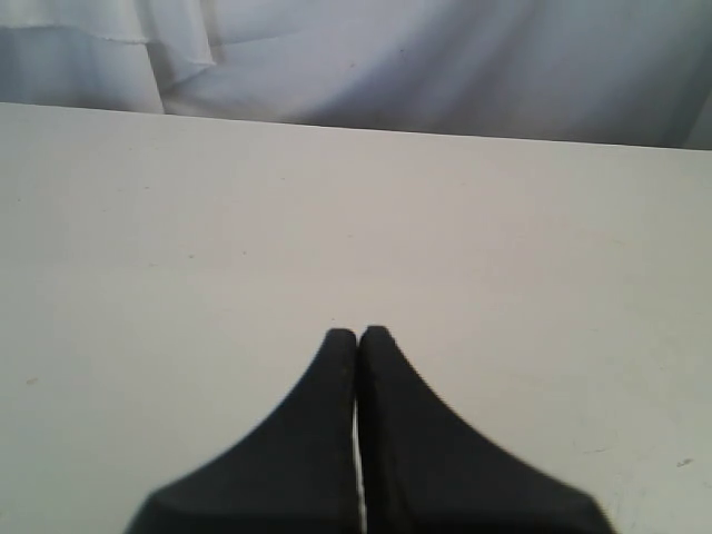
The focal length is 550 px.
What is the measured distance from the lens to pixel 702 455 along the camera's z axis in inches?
12.10

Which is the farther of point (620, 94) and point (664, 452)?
point (620, 94)

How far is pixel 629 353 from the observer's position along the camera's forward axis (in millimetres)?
371

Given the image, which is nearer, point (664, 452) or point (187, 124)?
point (664, 452)

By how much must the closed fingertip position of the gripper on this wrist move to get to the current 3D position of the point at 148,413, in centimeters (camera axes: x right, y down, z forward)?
(-12.0, 6.7, 19.8)

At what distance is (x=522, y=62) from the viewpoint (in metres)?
0.758

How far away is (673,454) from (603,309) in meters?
0.120

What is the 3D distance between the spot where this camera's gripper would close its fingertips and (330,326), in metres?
0.264

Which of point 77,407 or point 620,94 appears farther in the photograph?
point 620,94

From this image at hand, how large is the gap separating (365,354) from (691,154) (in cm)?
67.0

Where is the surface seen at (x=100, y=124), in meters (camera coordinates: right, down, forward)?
(-0.297, -0.139, 0.649)

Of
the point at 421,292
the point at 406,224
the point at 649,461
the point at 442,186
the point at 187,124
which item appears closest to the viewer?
the point at 649,461

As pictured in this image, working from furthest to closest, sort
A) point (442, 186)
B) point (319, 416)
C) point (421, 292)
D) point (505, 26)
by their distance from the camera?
point (505, 26)
point (442, 186)
point (421, 292)
point (319, 416)

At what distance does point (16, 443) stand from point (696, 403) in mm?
394

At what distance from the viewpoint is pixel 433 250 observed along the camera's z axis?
1.514 feet

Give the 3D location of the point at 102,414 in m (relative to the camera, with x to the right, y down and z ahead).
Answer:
(-0.143, 0.098, 0.316)

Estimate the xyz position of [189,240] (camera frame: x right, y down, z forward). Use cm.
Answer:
(-13.8, -0.1, 46.1)

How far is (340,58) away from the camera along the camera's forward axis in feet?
2.480

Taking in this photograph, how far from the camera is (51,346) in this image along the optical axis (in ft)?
1.173

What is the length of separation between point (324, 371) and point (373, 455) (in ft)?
0.054

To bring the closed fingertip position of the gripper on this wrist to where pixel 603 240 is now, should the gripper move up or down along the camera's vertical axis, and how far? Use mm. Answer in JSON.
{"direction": "up", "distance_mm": 33}

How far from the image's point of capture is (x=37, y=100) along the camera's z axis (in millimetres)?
791

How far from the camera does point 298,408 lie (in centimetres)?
8.2

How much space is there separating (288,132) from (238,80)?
19.0cm

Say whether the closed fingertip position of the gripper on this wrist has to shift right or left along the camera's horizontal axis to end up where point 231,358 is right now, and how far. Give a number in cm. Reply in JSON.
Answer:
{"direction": "left", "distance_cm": 8.0}

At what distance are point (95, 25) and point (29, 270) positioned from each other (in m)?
0.436

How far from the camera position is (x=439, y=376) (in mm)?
347
